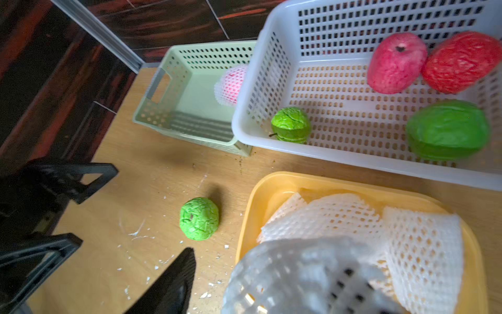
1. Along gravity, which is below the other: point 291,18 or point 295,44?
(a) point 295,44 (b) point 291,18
a
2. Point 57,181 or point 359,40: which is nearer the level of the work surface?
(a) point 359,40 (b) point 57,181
a
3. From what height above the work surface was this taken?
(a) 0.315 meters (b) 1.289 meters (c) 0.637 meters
a
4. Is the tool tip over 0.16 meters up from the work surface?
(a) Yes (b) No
a
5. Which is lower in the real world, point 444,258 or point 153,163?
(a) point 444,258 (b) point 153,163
b
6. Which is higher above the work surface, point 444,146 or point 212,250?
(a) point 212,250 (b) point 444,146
b
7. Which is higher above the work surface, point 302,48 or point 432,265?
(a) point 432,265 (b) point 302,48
a
